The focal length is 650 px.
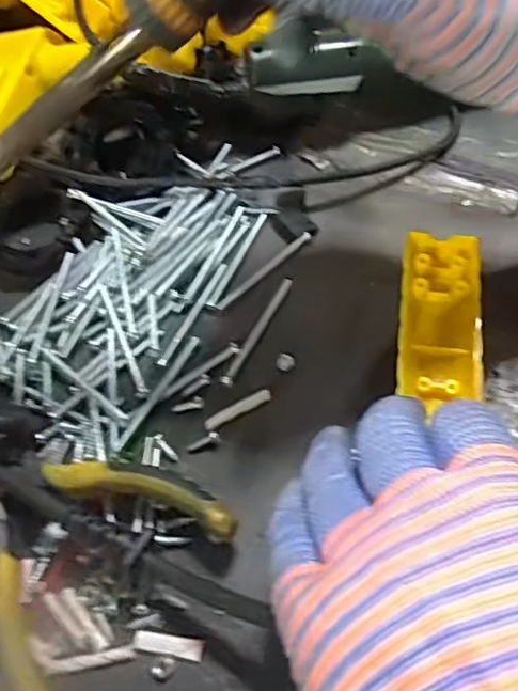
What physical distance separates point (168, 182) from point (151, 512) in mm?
172

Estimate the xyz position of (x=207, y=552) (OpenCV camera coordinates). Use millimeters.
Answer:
(-20, 79, 278)

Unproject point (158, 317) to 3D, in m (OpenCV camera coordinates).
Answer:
(-0.049, -0.015, 0.327)

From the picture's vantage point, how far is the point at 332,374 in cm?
30.4

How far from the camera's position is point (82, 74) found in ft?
0.701

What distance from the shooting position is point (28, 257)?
0.343 meters

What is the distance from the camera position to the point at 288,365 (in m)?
0.309

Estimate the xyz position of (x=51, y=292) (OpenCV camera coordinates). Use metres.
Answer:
(-0.105, -0.029, 0.338)

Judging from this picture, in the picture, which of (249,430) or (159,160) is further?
(159,160)

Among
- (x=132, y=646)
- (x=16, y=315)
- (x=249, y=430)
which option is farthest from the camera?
(x=16, y=315)

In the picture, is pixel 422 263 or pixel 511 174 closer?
pixel 422 263

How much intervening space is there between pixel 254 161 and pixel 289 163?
21mm

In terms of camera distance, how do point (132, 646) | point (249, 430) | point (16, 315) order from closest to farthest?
1. point (132, 646)
2. point (249, 430)
3. point (16, 315)

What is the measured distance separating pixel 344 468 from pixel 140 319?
0.149m

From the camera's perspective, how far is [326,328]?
31.6 centimetres

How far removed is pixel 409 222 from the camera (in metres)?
0.340

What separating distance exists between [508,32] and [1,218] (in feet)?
0.941

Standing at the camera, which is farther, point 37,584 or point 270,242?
point 270,242

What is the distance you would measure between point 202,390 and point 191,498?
5.6 centimetres

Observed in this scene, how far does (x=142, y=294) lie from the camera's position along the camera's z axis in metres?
0.330

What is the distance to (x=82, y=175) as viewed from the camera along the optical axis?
0.359 metres

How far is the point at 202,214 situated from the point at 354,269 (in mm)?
87

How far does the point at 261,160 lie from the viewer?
372 mm
